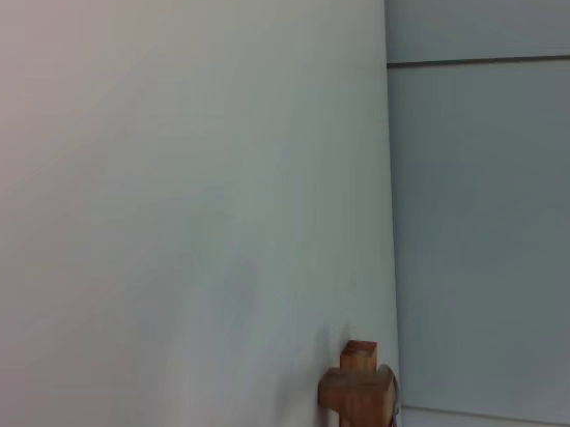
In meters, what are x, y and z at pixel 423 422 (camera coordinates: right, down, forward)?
(0.155, 0.234, 0.707)

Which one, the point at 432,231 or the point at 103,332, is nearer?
the point at 103,332

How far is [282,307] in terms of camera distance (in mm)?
223

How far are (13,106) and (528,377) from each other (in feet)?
2.09

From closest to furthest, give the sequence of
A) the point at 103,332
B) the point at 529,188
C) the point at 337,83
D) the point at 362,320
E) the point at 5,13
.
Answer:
the point at 5,13 → the point at 103,332 → the point at 337,83 → the point at 362,320 → the point at 529,188

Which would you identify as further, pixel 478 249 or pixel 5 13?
pixel 478 249

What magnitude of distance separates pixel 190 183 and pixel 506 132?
0.41 metres

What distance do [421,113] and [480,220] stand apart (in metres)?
0.11

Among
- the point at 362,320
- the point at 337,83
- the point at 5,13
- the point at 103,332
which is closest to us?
the point at 5,13

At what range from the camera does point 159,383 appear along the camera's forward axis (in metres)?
0.13

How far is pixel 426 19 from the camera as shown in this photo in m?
0.48

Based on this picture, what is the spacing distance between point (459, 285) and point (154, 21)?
51.3 cm

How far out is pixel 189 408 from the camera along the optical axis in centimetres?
14.7

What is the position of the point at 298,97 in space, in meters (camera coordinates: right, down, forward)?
(0.005, -0.044, 0.241)

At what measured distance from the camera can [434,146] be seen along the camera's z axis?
52.7 centimetres

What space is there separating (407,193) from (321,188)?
287 mm

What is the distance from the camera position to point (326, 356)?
300 millimetres

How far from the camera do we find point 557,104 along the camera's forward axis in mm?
485

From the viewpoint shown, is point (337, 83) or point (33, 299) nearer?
point (33, 299)

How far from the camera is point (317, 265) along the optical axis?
27.7cm

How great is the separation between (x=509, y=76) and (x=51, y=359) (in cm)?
45.5

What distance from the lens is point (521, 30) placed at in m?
0.47

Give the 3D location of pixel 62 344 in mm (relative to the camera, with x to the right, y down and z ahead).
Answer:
(-35, 21, 100)
